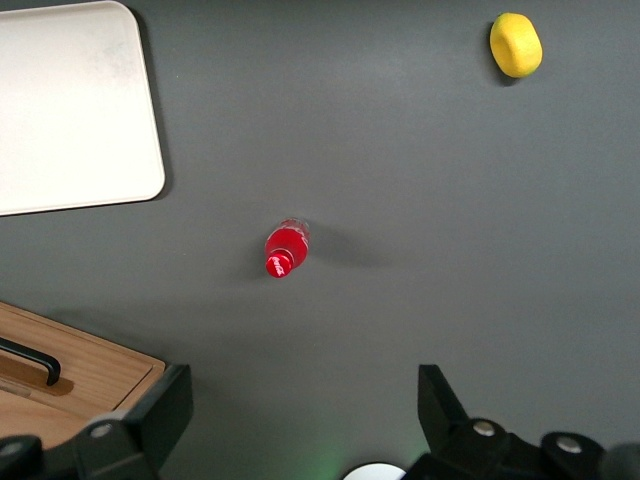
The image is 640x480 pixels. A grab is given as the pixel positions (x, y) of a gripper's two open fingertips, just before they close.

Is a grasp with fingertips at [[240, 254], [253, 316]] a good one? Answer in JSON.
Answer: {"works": false, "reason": "misses"}

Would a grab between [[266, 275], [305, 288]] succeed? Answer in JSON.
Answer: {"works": false, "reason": "slips"}

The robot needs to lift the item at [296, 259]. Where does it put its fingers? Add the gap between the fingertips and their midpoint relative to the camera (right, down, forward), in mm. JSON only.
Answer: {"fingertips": [[252, 274], [312, 242]], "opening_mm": 77, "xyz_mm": [-47, 20, 434]}

